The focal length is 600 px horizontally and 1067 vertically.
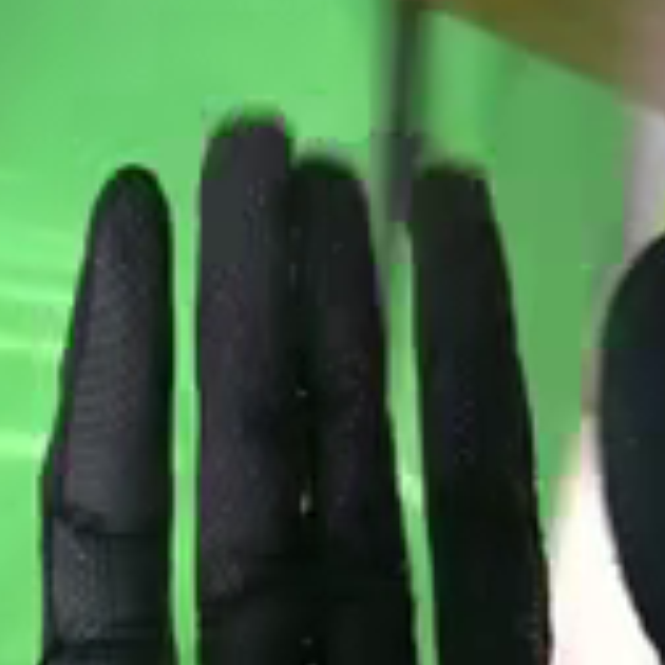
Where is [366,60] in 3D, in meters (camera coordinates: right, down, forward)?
(0.065, -0.285, 1.154)

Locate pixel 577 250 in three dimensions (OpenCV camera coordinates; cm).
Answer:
(58.4, -10.7, 142.9)

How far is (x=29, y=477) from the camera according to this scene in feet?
3.369

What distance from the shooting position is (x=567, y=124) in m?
1.383

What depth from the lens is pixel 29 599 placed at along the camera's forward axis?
1.043 meters

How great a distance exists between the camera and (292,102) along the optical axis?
1116 mm

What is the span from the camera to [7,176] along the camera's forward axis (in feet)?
3.211

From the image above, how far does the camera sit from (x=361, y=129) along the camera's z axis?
3.851ft

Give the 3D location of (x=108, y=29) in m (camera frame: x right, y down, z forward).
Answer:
(-0.366, -0.276, 0.998)

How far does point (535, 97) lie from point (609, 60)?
1068 millimetres

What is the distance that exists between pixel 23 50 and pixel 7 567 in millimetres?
493

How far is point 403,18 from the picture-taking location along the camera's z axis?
34.1 cm

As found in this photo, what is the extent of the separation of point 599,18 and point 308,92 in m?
0.862

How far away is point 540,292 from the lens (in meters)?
1.411

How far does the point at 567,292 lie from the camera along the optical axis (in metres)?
1.432
